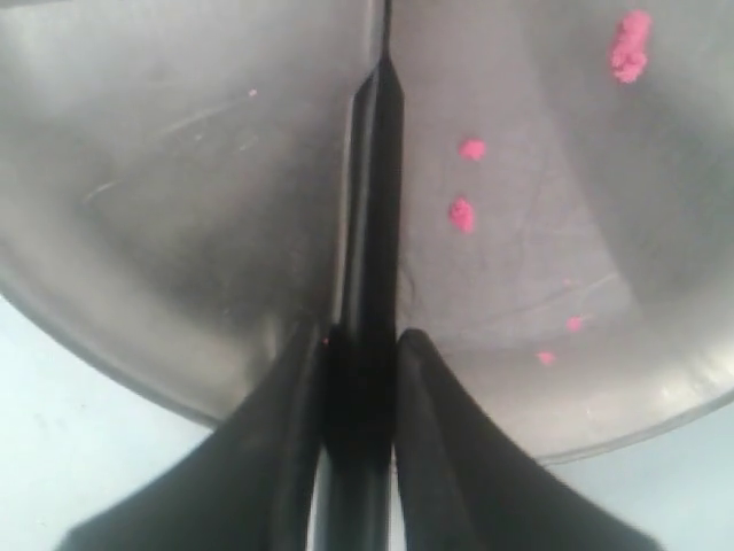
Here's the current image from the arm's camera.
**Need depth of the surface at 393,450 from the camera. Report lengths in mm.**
Approx. 77 millimeters.

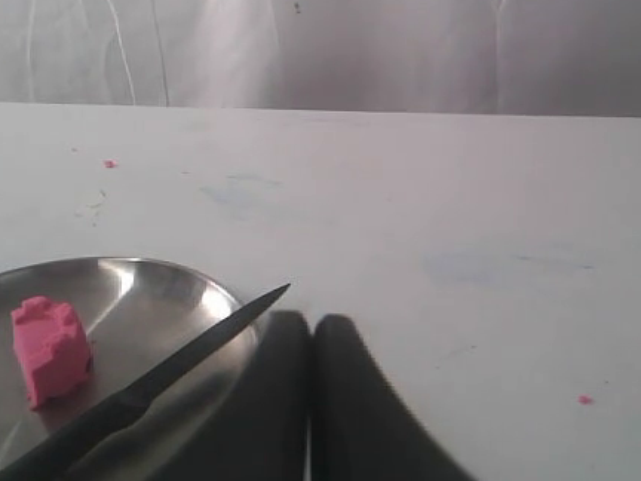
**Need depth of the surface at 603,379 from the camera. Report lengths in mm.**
Approx. 383 millimeters.

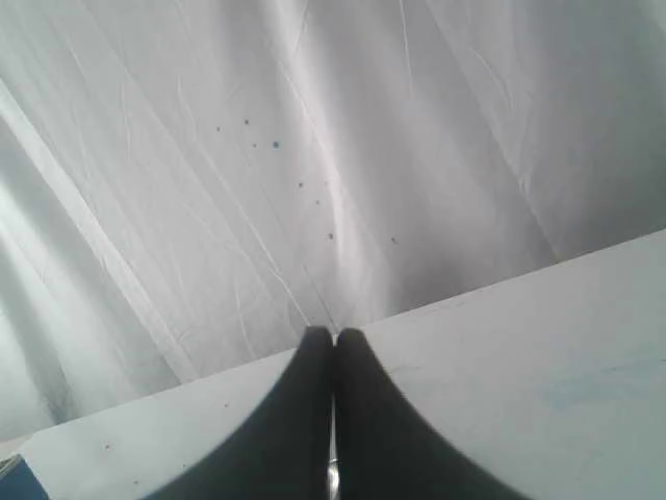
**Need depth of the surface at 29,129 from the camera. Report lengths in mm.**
Approx. 829 millimeters.

